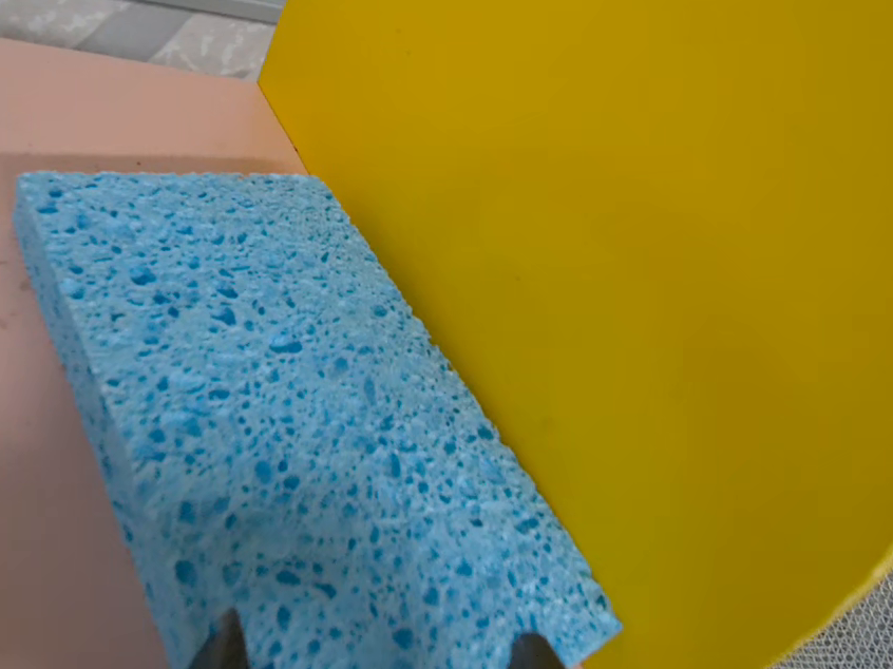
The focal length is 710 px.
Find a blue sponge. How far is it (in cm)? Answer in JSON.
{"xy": [326, 498], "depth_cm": 12.2}
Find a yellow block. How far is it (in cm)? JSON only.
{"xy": [649, 80], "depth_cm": 12.5}
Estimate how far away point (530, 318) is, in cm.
14.7
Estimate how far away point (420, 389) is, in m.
0.149
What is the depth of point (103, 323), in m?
0.127
